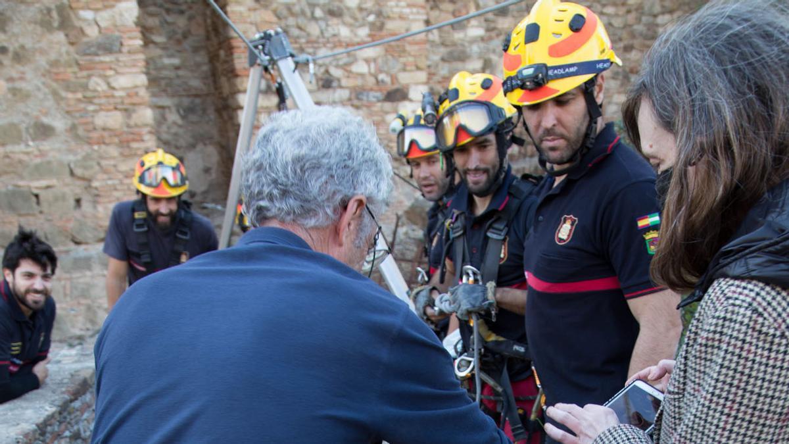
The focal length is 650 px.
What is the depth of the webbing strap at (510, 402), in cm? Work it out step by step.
Endpoints: (504, 363), (525, 439)
Physical size ≈ 36.4 cm
Apparent size = √((525 − 504)² + (439 − 363)²) = 79 px
Distance = focal length × physical size / apparent size = 650 × 36.4 / 79 = 299.5 cm
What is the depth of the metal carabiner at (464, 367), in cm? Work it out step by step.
Endpoints: (463, 353), (463, 379)
Physical size ≈ 12.6 cm
Apparent size = 379 − 353 = 26 px
Distance = focal length × physical size / apparent size = 650 × 12.6 / 26 = 315.0 cm
